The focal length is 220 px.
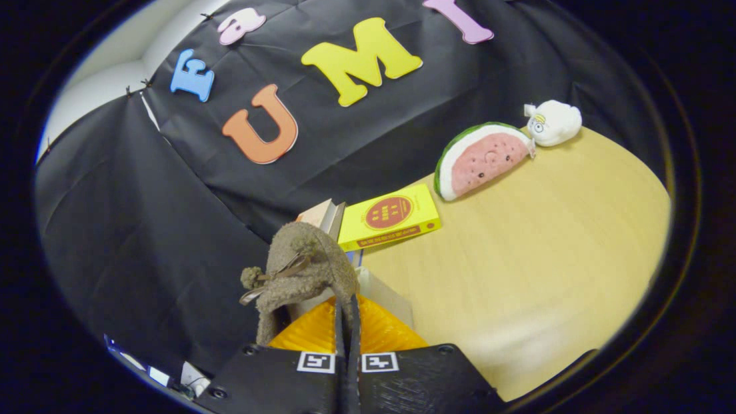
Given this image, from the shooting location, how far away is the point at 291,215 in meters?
0.988

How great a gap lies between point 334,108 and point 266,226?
74.5 cm

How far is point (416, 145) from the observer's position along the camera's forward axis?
778 mm

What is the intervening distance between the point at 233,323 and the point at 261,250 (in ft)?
1.621

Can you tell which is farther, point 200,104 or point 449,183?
point 200,104

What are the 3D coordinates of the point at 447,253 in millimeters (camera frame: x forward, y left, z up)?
(447, -178, -120)

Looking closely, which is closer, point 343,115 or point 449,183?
point 449,183

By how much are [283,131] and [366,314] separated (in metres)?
0.831

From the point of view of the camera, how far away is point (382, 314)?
119 millimetres

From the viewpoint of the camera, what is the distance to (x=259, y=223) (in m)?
1.012

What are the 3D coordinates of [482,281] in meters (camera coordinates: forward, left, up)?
(0.344, -0.219, -0.163)

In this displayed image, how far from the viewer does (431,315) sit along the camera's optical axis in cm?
34.9

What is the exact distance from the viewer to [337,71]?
615mm

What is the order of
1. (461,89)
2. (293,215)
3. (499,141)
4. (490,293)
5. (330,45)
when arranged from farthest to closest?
1. (293,215)
2. (461,89)
3. (330,45)
4. (499,141)
5. (490,293)

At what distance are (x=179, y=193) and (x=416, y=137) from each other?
1083 mm

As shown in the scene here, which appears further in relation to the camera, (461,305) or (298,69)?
(298,69)

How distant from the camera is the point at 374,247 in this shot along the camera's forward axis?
0.600 metres

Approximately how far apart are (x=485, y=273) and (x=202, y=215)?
109.8cm

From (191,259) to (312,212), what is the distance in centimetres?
64.7

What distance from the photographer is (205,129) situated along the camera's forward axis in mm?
719

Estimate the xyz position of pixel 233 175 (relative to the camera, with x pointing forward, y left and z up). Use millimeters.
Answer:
(851, 624, 164)

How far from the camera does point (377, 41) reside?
0.532 metres

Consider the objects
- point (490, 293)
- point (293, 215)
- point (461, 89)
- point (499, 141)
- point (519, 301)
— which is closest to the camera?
point (519, 301)
